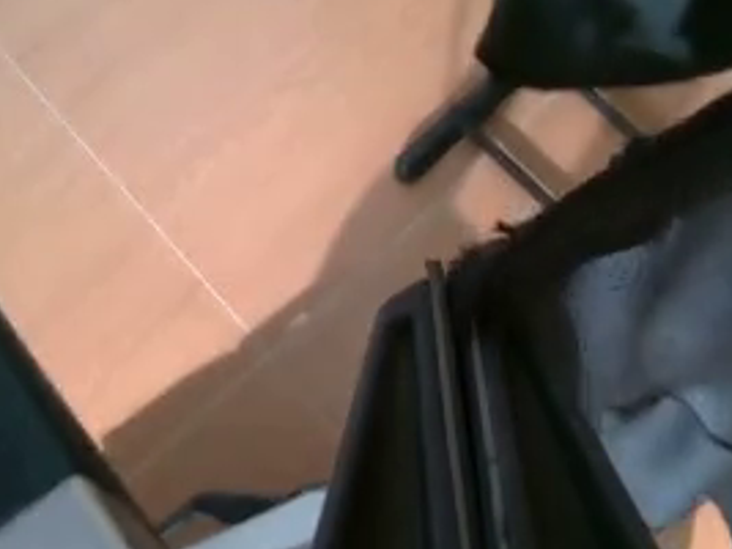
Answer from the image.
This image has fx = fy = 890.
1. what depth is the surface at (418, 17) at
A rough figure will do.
roughly 1.4m
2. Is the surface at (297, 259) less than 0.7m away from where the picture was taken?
no
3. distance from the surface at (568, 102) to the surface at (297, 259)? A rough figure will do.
roughly 0.5m
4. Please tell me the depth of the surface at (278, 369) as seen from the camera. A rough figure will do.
roughly 1.3m
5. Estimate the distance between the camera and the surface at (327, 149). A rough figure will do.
roughly 1.4m
